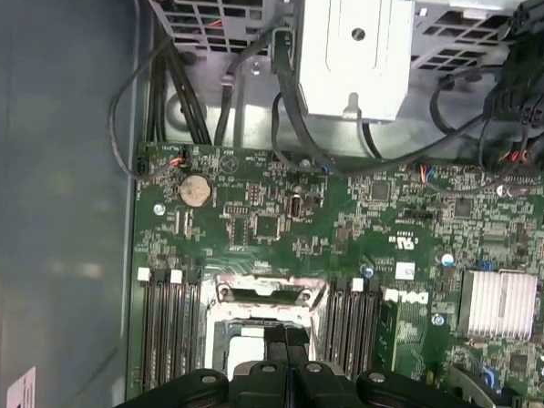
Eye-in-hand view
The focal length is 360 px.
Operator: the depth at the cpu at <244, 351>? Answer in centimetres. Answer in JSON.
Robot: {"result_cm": 23.9}
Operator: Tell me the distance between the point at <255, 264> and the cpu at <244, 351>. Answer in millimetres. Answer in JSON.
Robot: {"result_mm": 58}
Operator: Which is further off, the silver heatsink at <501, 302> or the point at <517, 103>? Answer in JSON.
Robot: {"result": "silver heatsink at <501, 302>"}
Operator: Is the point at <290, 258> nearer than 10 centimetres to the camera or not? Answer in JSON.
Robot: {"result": false}
